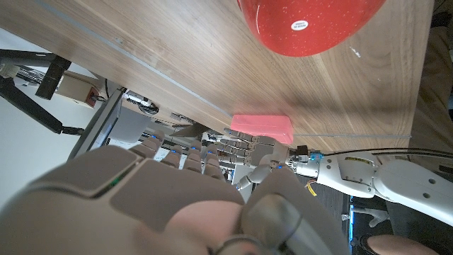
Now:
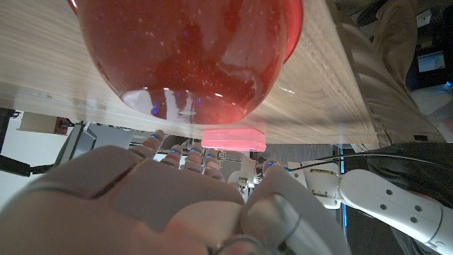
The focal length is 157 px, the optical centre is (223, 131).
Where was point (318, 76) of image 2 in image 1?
[395, 32]
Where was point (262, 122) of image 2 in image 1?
[299, 106]
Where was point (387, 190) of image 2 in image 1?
[430, 180]
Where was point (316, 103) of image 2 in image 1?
[373, 75]
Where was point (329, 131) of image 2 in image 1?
[362, 128]
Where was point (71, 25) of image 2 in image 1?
out of view
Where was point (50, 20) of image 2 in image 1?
out of view
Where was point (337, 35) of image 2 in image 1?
out of view
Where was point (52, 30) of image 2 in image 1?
out of view
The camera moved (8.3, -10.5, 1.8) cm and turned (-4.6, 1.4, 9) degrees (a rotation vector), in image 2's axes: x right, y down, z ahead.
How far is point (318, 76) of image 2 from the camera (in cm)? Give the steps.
In image 1: (395, 32)
Lens distortion: small, but non-square pixels can throw off triangulation
Depth by eye ≈ 17.0 cm
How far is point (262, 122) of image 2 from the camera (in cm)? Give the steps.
In image 1: (299, 106)
Lens distortion: small
With the camera's turn undone = (299, 106) rotated by (4.6, -1.4, -9) degrees = (290, 82)
Shift in y = 82 - 122 = -40 px
Pixels from centre = 82 - 131 = -49 px
Depth = (focal length × move down - pixels from centre × move ahead) / shift = (157 × (-10.5) - (-49) × 1.8) / (-40) = (-1648.5 - (-88.2)) / (-40) = -1560.3 / (-40) = 39.0 cm
